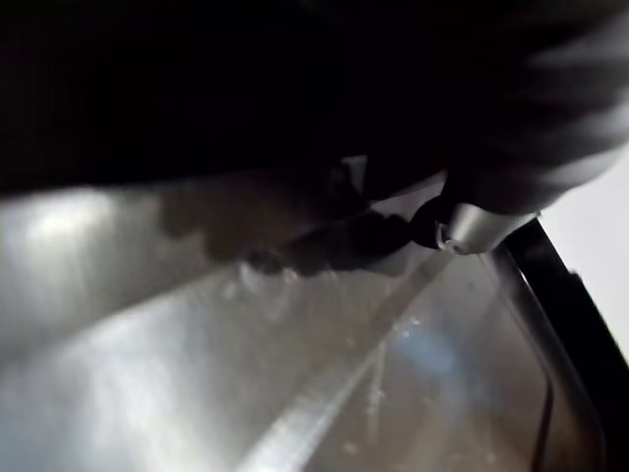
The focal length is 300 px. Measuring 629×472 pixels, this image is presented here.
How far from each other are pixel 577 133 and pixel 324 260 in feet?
0.300

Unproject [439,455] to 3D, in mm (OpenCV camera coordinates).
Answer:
(54, 98, 137)

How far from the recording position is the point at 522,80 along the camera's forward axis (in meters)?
0.062

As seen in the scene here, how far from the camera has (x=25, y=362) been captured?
7.2cm

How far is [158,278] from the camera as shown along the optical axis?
93 mm

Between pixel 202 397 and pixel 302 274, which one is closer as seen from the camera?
pixel 202 397

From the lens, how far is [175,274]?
9.6 centimetres

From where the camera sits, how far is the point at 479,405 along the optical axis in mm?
166

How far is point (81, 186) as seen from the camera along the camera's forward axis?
0.292 ft

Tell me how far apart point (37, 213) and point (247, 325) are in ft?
0.223

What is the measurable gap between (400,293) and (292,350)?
0.068 m

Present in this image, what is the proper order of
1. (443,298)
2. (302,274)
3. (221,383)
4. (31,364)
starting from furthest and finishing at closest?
(443,298) > (302,274) > (221,383) > (31,364)

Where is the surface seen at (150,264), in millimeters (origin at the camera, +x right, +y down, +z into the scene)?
(-54, 6, 93)

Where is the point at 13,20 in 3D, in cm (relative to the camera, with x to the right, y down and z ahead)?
(-8.6, -6.2, 7.9)

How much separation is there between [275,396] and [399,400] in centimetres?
6.3

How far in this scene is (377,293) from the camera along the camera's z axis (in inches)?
5.66

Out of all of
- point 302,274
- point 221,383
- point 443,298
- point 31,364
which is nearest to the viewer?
point 31,364

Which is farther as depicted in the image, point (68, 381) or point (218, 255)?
point (218, 255)

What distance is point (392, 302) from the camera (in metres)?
0.148

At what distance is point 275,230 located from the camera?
0.397ft

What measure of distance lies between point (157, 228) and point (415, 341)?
0.415 feet

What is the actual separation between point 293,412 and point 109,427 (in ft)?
0.177

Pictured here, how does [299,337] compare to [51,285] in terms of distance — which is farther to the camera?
[299,337]
